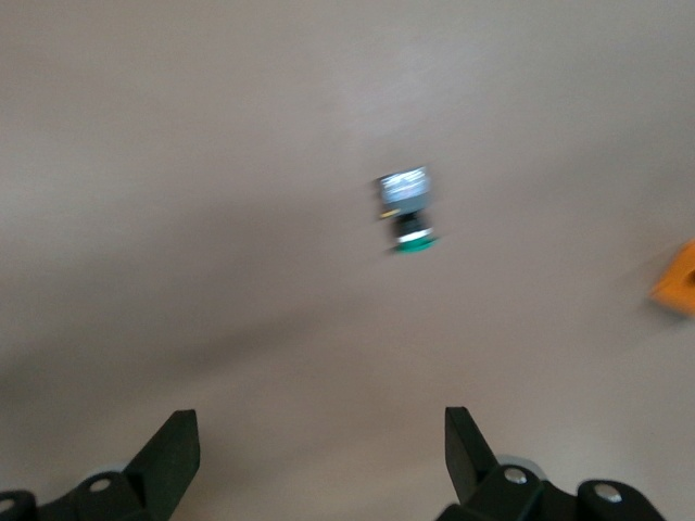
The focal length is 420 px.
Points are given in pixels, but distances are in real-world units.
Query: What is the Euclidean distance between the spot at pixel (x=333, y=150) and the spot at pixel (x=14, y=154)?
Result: Approximately 29.3cm.
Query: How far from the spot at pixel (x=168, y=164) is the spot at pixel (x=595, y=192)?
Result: Approximately 43.5cm.
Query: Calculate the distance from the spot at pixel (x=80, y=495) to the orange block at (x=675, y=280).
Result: Approximately 54.5cm.
